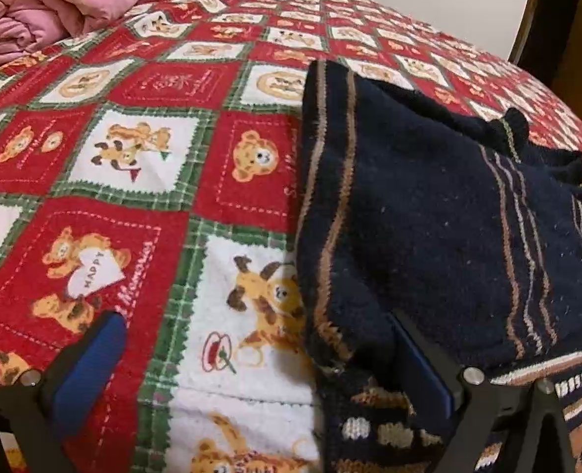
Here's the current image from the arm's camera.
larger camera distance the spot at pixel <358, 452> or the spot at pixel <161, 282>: The spot at pixel <161, 282>
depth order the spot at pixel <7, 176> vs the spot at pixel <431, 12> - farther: The spot at pixel <431, 12>
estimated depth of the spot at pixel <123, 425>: 0.08m
